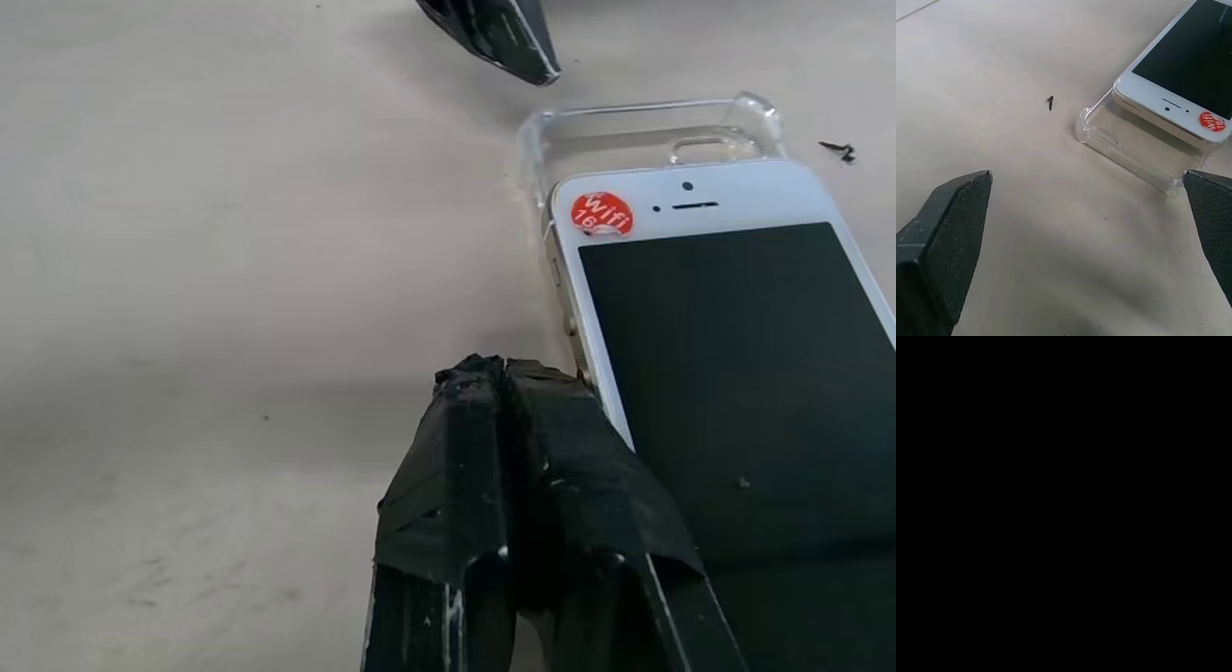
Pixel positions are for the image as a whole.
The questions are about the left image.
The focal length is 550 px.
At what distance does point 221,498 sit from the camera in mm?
87

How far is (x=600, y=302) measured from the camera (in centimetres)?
9.2

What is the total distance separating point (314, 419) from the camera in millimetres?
93

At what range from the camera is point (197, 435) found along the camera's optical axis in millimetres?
91

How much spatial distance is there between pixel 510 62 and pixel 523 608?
102 millimetres

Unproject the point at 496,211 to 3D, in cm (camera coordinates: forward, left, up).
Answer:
(11.3, -1.1, 2.5)

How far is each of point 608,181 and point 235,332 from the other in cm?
7.4

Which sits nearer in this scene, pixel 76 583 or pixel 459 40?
pixel 76 583

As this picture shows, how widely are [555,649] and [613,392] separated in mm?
37

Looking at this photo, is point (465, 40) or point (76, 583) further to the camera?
point (465, 40)

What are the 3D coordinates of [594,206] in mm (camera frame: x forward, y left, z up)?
(101, -28, 24)

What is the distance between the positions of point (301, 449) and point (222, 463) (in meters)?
0.01

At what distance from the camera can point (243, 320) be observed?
101 millimetres

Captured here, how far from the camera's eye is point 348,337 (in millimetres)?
100

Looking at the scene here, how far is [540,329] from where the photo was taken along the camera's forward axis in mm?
104

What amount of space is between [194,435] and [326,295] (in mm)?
33

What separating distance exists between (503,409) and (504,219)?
0.05m

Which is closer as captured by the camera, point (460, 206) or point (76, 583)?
point (76, 583)

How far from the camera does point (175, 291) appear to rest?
10.3cm

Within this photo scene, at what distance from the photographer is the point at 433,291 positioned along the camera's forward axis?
0.344 feet

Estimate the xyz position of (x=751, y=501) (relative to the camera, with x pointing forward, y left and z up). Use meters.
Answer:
(0.079, -0.045, -0.024)
